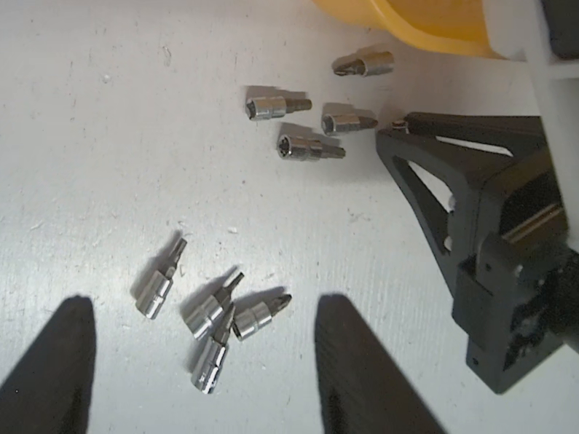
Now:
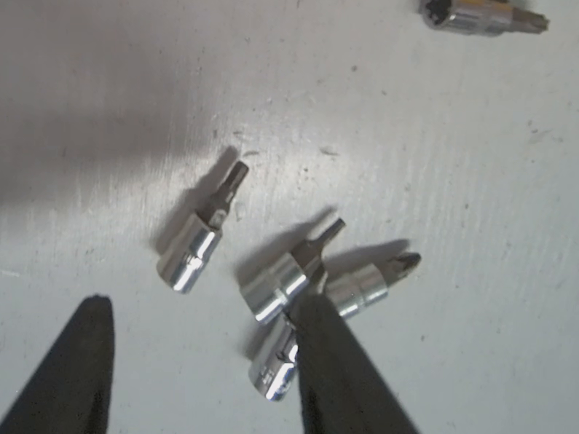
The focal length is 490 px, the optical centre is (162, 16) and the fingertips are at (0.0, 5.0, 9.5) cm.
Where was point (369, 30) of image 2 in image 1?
[250, 161]
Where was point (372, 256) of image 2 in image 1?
[262, 297]
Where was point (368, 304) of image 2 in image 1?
[260, 326]
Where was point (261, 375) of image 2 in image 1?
[199, 379]
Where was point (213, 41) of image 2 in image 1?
[166, 170]
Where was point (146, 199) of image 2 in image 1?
[129, 263]
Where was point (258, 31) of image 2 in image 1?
[190, 164]
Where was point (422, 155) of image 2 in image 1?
[286, 232]
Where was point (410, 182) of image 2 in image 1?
[281, 249]
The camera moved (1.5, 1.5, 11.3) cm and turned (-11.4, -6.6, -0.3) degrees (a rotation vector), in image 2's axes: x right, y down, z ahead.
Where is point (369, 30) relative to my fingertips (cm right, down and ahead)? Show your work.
Same point in image 1: (250, 161)
Lens distortion: small
Without the rotation = (250, 161) rotated by (11.4, 6.6, 0.3) degrees = (305, 63)
Shift in x = 305 − 369 = -64 px
Pixels from centre = 305 − 162 = 143 px
Depth = (focal length × move right − pixels from centre × move ahead) ÷ shift = (490 × 1.5 − 143 × 11.3) ÷ (-64) = (735 − 1615.9) ÷ (-64) = -880.9 ÷ (-64) = 13.8 cm
Right of the camera = (x − centre x) × depth ÷ focal length = (369 − 162) × 13.8 ÷ 490 = 5.8 cm
Down from the camera = (y − centre y) × depth ÷ focal length = (30 − 16) × 13.8 ÷ 490 = 0.4 cm
Offset = (right, down, depth) − fingertips = (5.8, 0.4, 13.8) − (0.0, 5.0, 9.5) = (5.8, -4.6, 4.3) cm
Between the fingers? no
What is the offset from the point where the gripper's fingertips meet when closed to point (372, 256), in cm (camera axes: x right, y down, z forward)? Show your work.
Same point in image 1: (262, 297)
Lens distortion: small, but non-square pixels can throw off triangulation
Depth by eye ≈ 14.8 cm
Right of the camera ≈ 6.3 cm
Down from the camera ≈ 6.8 cm
Offset = (right, down, depth) − fingertips = (6.3, 6.8, 14.8) − (0.0, 5.0, 9.5) = (6.3, 1.8, 5.3) cm
Between the fingers? no
